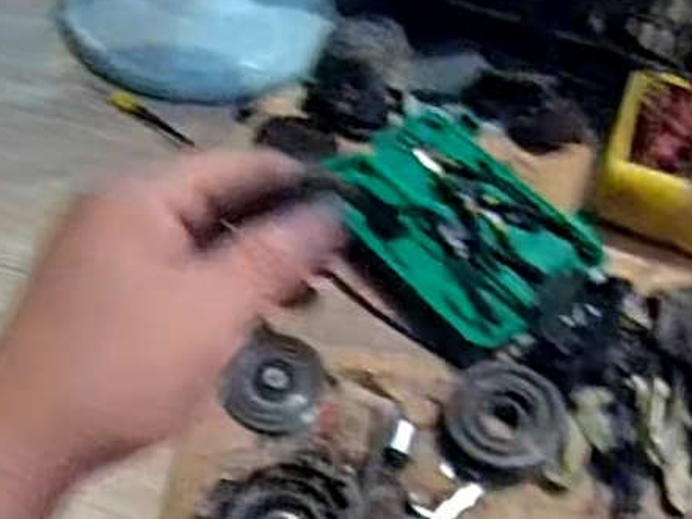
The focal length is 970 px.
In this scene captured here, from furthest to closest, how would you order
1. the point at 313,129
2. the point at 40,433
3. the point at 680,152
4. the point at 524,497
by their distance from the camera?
the point at 313,129
the point at 680,152
the point at 524,497
the point at 40,433

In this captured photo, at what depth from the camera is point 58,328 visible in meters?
0.26

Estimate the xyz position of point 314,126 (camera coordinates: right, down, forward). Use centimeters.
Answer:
(-3.9, -16.4, 119.7)

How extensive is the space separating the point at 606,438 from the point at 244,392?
1.160 ft

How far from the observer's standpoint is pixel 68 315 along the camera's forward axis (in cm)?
26.2

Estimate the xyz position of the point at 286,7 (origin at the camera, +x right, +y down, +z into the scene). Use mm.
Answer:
(-79, -334, 1292)

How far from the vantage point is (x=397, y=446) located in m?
0.92

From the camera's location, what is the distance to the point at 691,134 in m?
1.04

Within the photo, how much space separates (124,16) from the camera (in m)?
1.29

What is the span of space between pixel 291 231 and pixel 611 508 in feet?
2.31

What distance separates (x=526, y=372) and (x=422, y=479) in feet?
0.47

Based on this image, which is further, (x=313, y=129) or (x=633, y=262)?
(x=313, y=129)

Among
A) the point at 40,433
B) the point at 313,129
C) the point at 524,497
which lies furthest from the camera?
the point at 313,129

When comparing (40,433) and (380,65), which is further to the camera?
(380,65)

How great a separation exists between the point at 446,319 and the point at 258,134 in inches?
14.37

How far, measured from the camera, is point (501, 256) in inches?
41.32

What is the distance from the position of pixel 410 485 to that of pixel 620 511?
195 mm

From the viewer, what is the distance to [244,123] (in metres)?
1.21

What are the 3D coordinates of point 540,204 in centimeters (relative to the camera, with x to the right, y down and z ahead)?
(21.9, -6.2, 110.4)

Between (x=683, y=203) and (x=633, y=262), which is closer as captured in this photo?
(x=683, y=203)

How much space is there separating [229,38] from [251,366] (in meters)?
0.51

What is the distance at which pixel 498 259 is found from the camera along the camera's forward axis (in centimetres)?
104.3

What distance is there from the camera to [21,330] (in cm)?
26.3
